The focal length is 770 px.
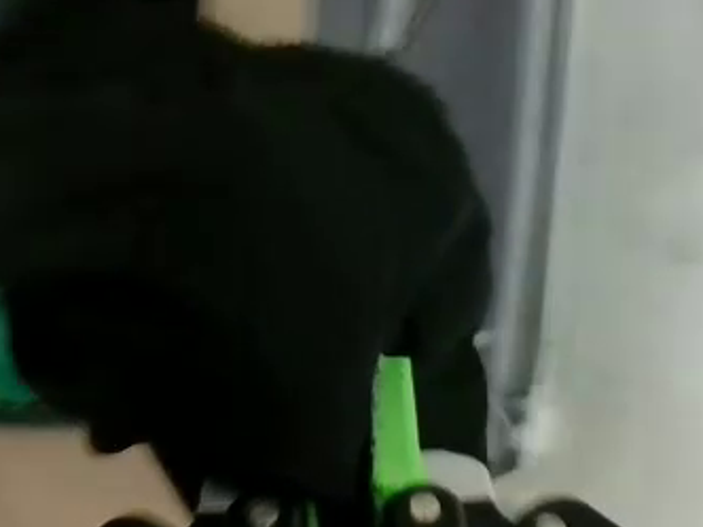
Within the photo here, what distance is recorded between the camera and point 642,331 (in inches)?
61.28

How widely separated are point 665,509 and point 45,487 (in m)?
1.287

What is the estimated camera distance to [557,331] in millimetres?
1823

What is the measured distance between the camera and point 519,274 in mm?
1880

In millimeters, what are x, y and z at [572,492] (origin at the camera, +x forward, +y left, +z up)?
(1738, -523, -546)

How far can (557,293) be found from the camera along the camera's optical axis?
5.993 ft

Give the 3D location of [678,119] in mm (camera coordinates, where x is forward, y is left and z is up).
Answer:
(1462, -665, 292)

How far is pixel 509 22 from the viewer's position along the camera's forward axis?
178.5cm

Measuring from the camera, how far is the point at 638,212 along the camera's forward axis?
1.577 meters

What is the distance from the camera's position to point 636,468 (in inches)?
61.07

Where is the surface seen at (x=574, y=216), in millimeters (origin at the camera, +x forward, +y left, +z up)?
(1776, -527, 109)

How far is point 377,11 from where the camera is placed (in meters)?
1.637

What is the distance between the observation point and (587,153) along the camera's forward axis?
68.02 inches
